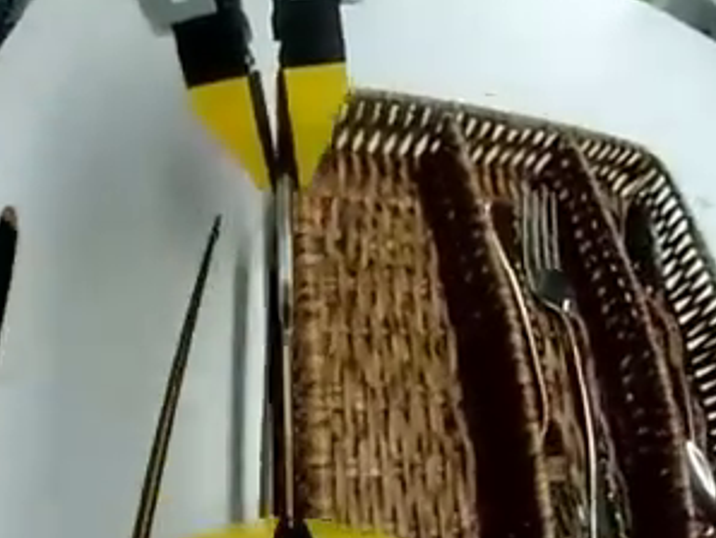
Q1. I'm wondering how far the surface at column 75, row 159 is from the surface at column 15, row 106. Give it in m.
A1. 0.076 m

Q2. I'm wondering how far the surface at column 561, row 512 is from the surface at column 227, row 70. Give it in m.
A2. 0.221 m

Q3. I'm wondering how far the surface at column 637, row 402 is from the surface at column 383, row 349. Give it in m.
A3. 0.131 m

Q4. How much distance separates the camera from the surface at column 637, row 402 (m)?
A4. 0.217 m

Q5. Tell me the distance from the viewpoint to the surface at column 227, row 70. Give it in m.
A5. 0.145 m

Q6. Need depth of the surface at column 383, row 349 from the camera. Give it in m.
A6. 0.224 m

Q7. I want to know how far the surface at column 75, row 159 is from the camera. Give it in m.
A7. 0.248 m

